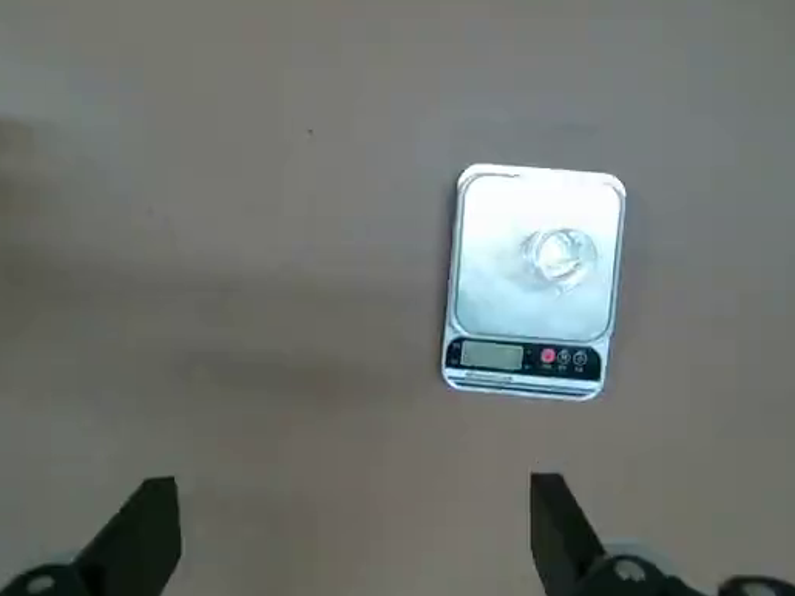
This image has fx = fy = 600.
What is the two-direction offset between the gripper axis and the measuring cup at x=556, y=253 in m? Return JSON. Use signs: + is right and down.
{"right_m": 0.149, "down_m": -0.025}
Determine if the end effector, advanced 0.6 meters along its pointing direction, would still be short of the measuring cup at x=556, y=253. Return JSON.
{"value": false}
